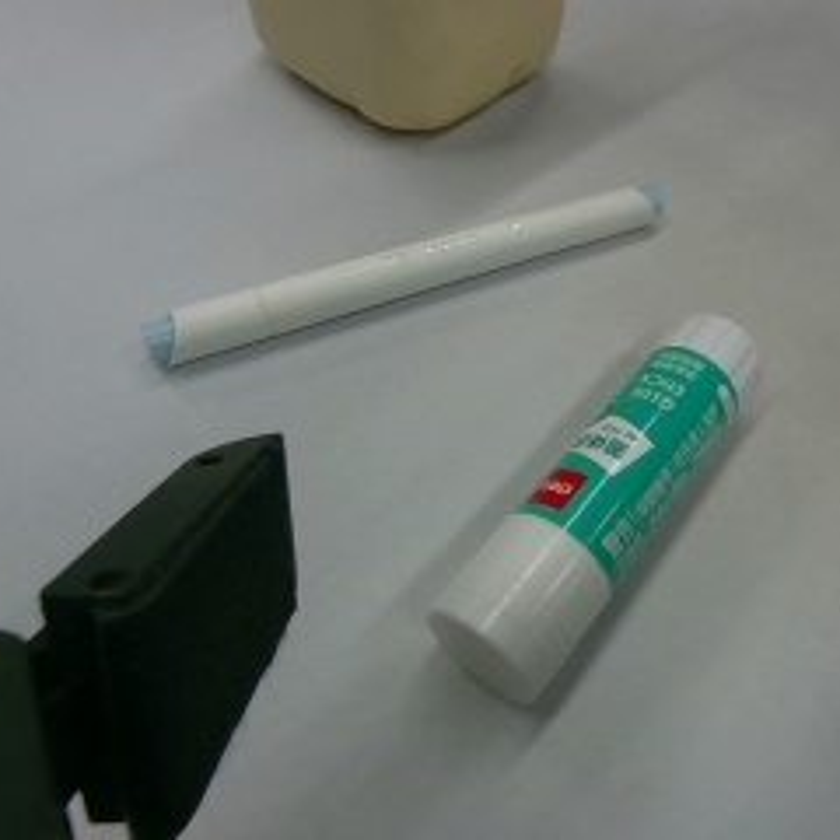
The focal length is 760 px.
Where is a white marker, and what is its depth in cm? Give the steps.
Location: (320, 295)
Endpoints: (147, 345), (658, 199)
Size in pixels = √((658 - 147)² + (345 - 199)²) = 531 px
True size ≈ 14.5 cm
Distance from the camera = focal length × true size / size in pixels = 760 × 14.5 / 531 = 20.8 cm
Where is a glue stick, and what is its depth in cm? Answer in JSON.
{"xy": [516, 610], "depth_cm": 13.7}
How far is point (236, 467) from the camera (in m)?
0.084
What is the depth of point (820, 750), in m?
0.152
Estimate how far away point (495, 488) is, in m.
0.177
